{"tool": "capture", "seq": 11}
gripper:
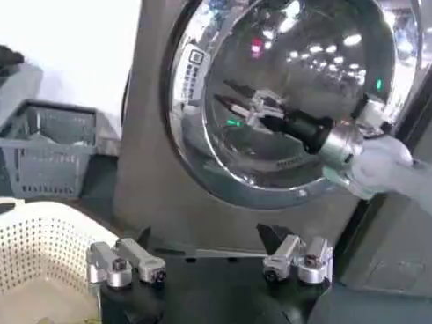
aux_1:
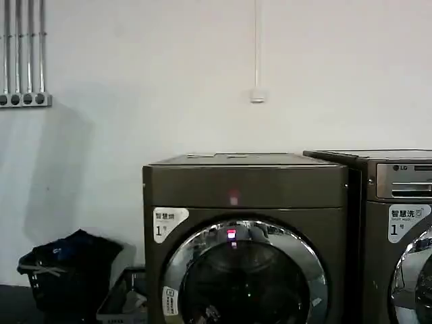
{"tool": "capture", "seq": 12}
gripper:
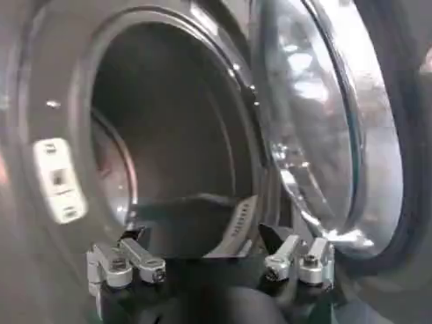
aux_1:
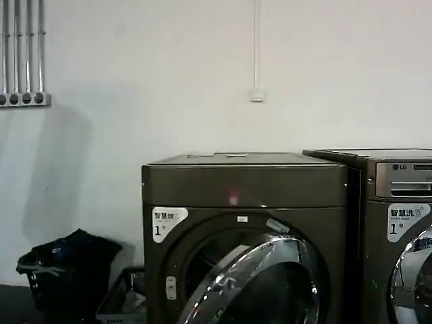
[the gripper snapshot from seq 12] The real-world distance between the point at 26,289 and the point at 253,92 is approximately forty-nine centimetres.
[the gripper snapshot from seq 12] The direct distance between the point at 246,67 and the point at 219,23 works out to ten centimetres.
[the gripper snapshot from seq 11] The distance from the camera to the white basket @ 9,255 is fifty-nine centimetres.
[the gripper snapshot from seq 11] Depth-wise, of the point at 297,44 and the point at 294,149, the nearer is the point at 297,44.
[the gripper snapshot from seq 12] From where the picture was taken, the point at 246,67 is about fifty-nine centimetres away.
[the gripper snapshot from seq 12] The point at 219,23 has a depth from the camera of fifty-five centimetres.
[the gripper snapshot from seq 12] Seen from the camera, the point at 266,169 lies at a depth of sixty-one centimetres.
